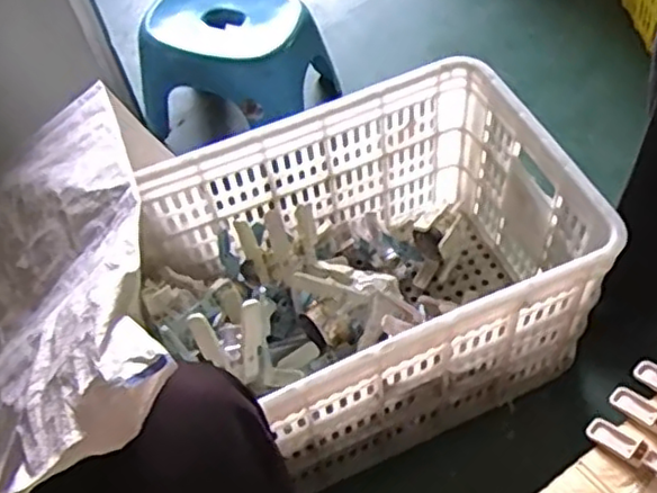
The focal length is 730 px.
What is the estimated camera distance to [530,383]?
37.67 inches

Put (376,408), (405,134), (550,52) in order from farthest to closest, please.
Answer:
1. (550,52)
2. (405,134)
3. (376,408)

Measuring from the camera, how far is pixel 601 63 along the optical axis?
133.3 cm

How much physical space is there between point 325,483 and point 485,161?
0.482 meters

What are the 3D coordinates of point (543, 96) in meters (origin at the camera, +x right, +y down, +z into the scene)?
(0.383, -0.266, 1.295)

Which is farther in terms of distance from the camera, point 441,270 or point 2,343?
point 441,270

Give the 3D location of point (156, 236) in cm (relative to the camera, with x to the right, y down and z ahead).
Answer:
(-22.1, -1.2, 96.2)

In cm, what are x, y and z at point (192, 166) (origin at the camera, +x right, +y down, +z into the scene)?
(-16.2, -9.6, 89.7)

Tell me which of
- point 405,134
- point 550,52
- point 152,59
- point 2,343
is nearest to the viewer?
point 2,343

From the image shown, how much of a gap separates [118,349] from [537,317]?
49.1 centimetres

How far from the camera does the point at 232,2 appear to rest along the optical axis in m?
1.211

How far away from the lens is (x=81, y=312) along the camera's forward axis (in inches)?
22.24

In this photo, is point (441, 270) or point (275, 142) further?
point (441, 270)

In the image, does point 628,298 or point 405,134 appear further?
point 405,134

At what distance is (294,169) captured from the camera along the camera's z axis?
958 millimetres

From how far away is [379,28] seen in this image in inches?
54.55

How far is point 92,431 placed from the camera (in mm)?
508

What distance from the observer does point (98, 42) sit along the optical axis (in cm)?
105.3

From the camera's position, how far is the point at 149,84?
1244mm

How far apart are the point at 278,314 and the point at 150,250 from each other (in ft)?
0.615

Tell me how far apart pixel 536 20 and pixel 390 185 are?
1.904 ft

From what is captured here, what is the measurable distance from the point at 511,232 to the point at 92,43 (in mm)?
639

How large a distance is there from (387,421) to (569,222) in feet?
1.051
